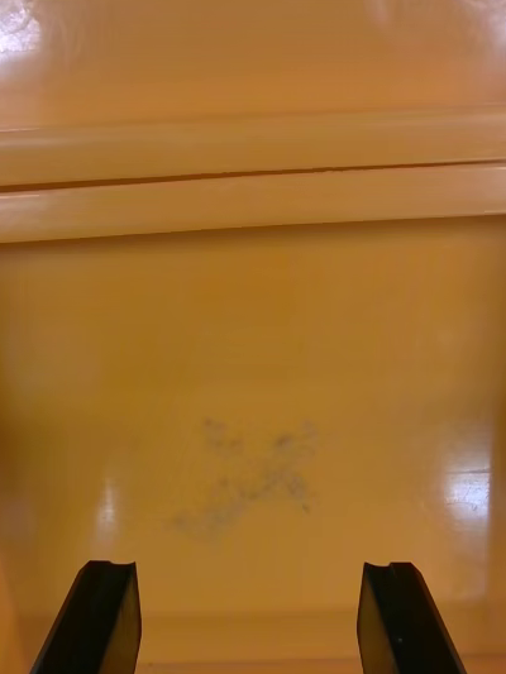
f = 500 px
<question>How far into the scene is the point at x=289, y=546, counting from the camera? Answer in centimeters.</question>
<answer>27.4</answer>
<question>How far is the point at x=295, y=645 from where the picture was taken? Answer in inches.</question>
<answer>11.7</answer>
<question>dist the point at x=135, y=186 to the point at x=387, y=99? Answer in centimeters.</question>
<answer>11.4</answer>
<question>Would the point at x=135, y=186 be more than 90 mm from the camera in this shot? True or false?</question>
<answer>true</answer>
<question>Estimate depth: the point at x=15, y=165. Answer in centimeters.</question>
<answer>14.7</answer>
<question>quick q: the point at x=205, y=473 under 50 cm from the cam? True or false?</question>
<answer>true</answer>
